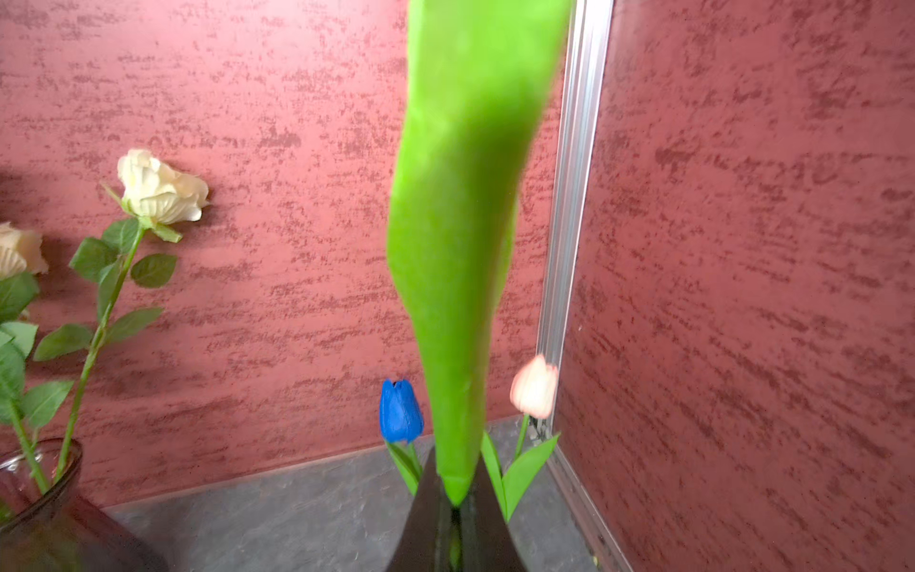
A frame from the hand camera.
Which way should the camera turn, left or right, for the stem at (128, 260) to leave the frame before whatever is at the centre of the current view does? right
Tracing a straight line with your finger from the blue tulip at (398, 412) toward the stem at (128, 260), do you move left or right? left
